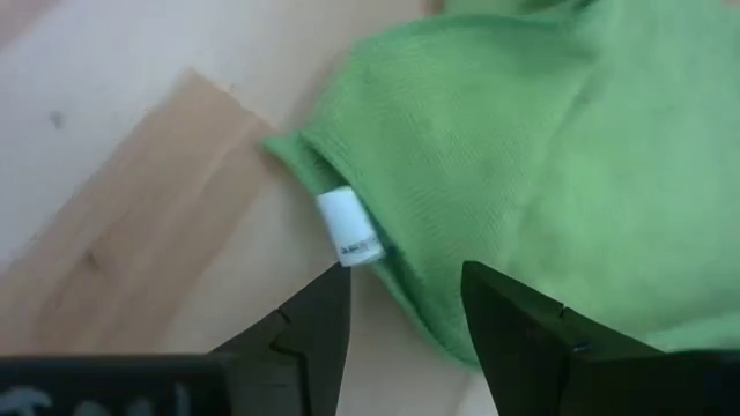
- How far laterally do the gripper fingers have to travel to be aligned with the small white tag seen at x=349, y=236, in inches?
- Left: 0.7 in
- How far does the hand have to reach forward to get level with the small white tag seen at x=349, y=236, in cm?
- 0.6 cm
